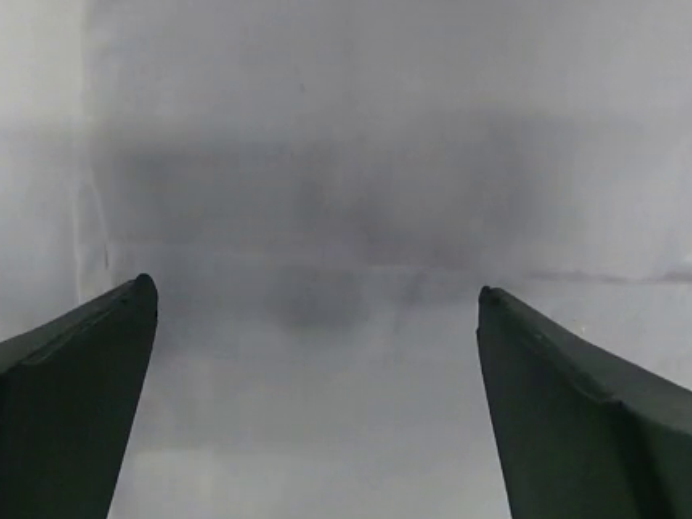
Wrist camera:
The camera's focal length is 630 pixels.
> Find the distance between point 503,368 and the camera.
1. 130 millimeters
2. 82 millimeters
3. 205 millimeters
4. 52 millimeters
1.
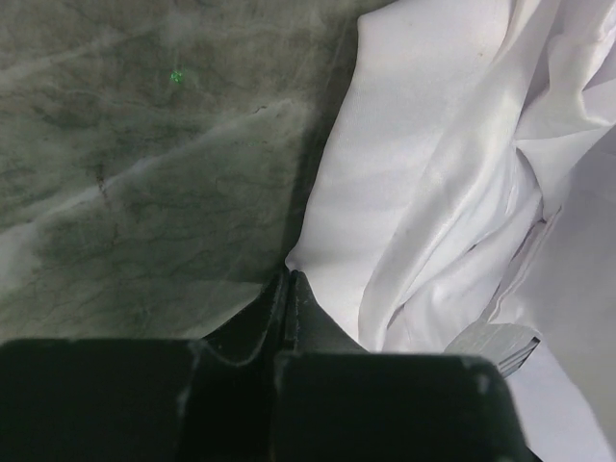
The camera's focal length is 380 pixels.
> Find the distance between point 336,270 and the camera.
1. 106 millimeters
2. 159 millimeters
2.
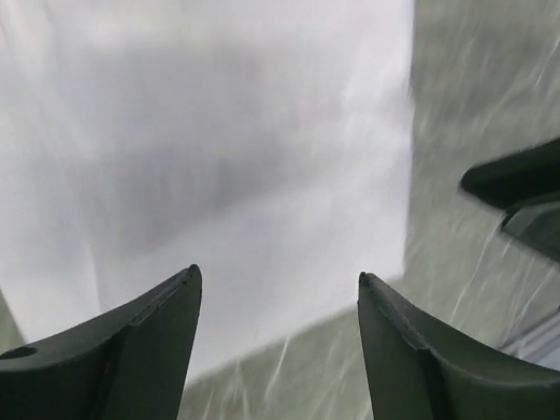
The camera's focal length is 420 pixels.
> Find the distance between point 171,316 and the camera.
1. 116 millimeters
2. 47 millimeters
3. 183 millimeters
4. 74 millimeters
1.
